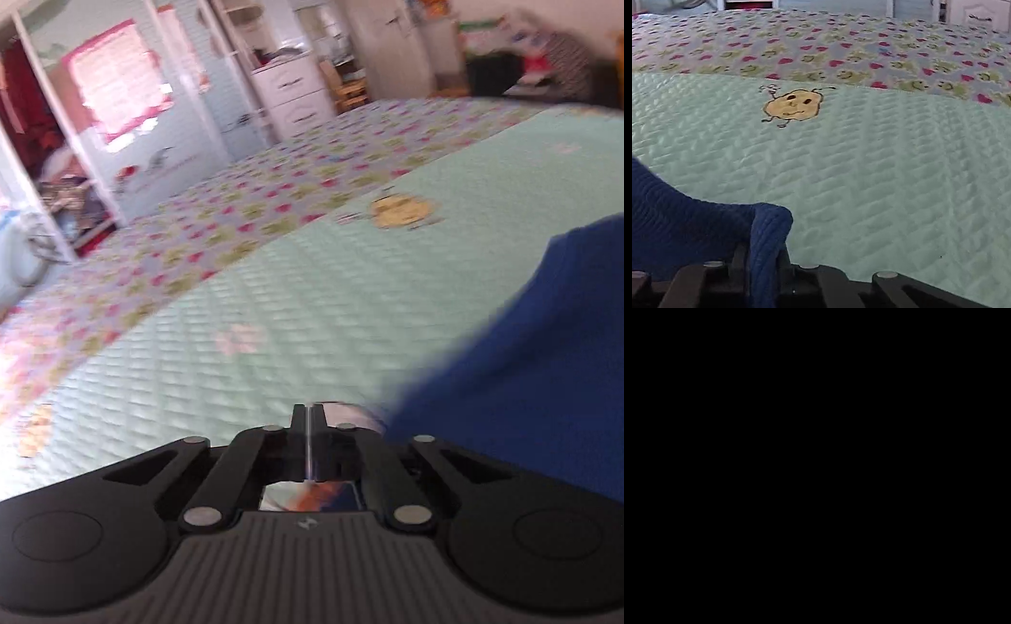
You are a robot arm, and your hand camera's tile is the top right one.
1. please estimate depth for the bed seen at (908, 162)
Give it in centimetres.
33.7 centimetres
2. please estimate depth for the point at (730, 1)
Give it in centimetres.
207.0 centimetres
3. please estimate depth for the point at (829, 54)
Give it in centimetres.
68.9 centimetres
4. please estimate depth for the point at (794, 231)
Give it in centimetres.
25.1 centimetres
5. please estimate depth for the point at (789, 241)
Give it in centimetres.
24.1 centimetres
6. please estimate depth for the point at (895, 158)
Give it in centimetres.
34.3 centimetres
